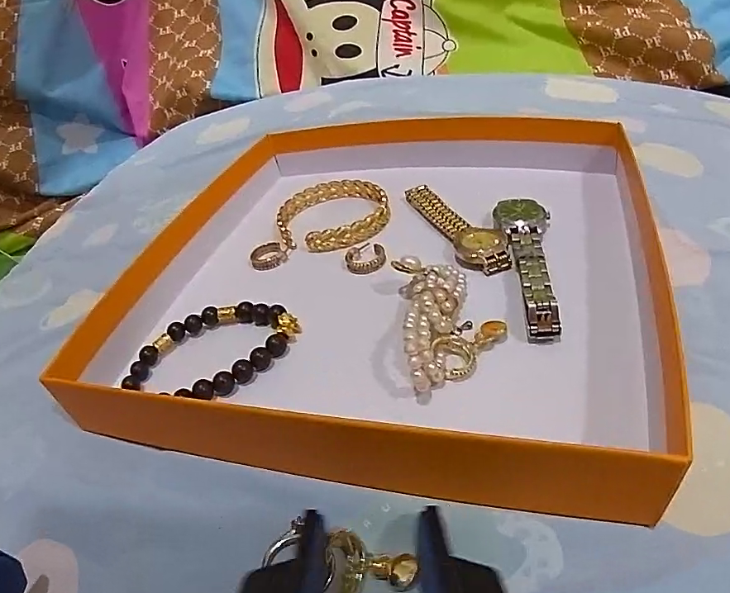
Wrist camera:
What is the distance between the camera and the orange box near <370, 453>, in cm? The depth is 12.3 cm.
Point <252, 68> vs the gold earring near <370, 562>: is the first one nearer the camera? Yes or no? No.
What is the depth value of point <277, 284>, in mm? It's roughly 227 mm from the lens.
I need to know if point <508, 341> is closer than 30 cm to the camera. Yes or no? Yes.
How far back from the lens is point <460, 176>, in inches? The depth is 10.8 in.
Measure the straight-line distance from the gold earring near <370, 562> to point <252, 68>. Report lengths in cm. Close to 55.6 cm.
